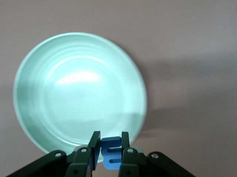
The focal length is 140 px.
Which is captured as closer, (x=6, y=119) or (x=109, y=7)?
(x=109, y=7)

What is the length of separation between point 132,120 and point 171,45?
0.128 m

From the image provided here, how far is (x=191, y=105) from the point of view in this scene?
0.735 ft

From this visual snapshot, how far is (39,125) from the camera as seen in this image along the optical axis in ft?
0.776

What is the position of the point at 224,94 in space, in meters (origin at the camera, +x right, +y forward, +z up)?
(0.160, 0.217, -0.006)

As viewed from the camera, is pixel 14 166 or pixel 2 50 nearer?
pixel 2 50

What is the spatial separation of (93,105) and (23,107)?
0.111 metres

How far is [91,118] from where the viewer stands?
9.26 inches

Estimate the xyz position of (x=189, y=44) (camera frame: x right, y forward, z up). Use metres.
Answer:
(0.103, 0.211, 0.068)

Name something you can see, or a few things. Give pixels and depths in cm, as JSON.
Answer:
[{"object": "green plate", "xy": [79, 92], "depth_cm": 23.1}]

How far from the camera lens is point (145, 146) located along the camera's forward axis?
24.0 cm

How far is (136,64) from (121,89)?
46 millimetres

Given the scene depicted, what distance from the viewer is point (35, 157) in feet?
0.860

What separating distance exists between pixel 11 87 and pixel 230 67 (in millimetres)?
354

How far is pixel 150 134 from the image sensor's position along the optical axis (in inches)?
9.31

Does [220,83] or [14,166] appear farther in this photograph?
[14,166]

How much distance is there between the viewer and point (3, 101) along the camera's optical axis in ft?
0.823

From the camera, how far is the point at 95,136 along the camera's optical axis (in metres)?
0.148
